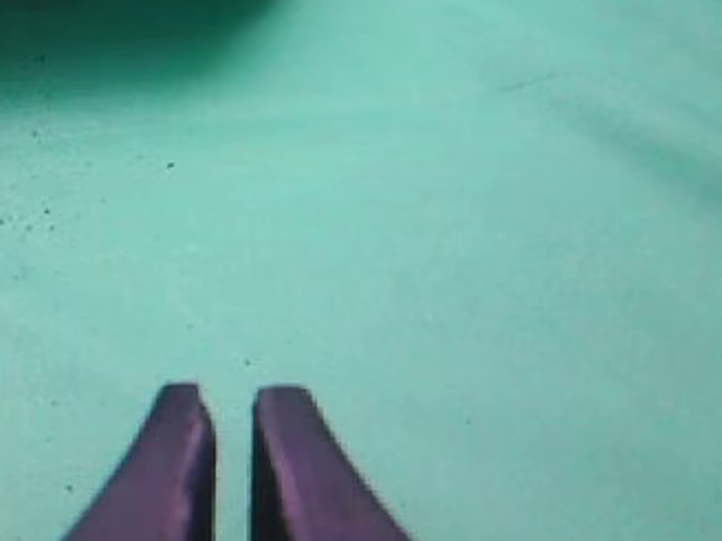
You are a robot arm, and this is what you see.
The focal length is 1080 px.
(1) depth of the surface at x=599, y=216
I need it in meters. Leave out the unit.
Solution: 0.324
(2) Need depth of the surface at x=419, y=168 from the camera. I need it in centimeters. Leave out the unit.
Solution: 34.7
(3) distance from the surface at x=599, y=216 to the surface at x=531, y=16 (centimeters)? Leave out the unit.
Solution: 11.4
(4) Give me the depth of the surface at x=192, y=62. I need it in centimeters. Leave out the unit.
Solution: 40.3
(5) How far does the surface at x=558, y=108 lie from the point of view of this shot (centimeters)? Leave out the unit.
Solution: 36.3
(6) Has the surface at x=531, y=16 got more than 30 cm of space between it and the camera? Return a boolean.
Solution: True
